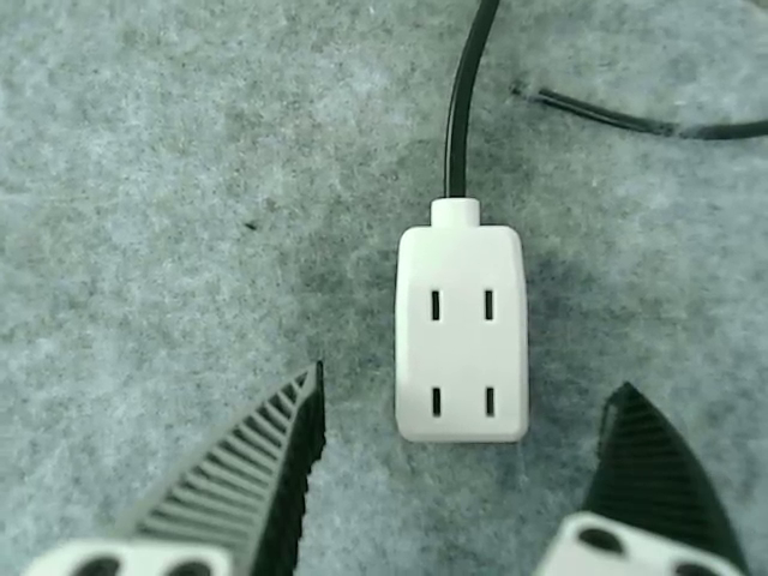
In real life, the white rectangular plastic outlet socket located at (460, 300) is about 0.052 meters long.
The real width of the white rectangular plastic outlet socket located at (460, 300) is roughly 0.027 meters.
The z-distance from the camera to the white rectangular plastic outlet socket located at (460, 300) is 0.115 meters.
